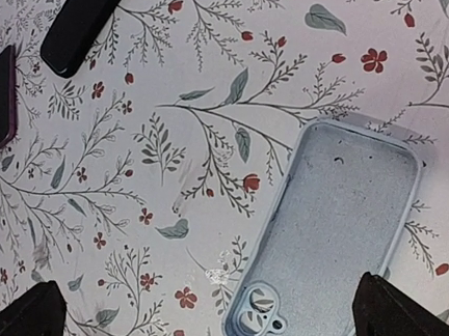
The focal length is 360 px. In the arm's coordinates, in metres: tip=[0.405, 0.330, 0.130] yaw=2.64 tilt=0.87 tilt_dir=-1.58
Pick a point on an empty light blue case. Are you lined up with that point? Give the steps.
Empty light blue case: pixel (331, 241)
Where the gripper would land if it went straight down: (308, 262)
Error right in the picture: about 0.015 m
Error up in the picture: about 0.013 m
Picture right, in the arm's axes = (cos(yaw), sin(yaw)) = (cos(2.64), sin(2.64)) = (-0.877, 0.481)
Picture up, in the arm's axes = (-sin(yaw), cos(yaw)) = (-0.481, -0.877)
Move = error right * picture right + error up * picture up = 0.015 * (-0.877, 0.481) + 0.013 * (-0.481, -0.877) = (-0.019, -0.004) m
Goal = tip + move = (0.405, 0.330) + (-0.019, -0.004) = (0.386, 0.326) m
Length of the move = sqrt((-0.019)^2 + (-0.004)^2) = 0.019 m
Lined up (within 0.02 m)? 0.019 < 0.02, so yes
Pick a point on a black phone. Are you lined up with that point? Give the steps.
Black phone: pixel (91, 9)
Where the gripper would land if it went straight down: (308, 262)
Error right in the picture: about -0.186 m
Error up in the picture: about 0.235 m
Picture right, in the arm's axes = (cos(yaw), sin(yaw)) = (cos(2.64), sin(2.64)) = (-0.877, 0.481)
Picture up, in the arm's axes = (-sin(yaw), cos(yaw)) = (-0.481, -0.877)
Move = error right * picture right + error up * picture up = -0.186 * (-0.877, 0.481) + 0.235 * (-0.481, -0.877) = (0.050, -0.296) m
Goal = tip + move = (0.405, 0.330) + (0.050, -0.296) = (0.455, 0.034) m
Length of the move = sqrt(0.050^2 + (-0.296)^2) = 0.300 m
Lined up (within 0.02 m)? 0.300 >= 0.02, so no
